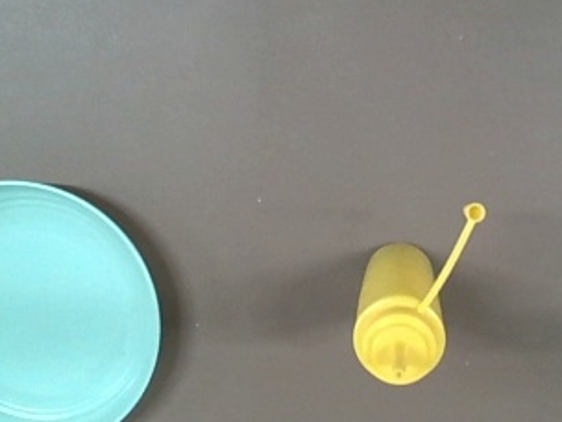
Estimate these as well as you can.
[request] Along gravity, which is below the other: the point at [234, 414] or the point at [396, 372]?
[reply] It's the point at [234, 414].
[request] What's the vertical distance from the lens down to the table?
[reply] The camera is at 50 centimetres.
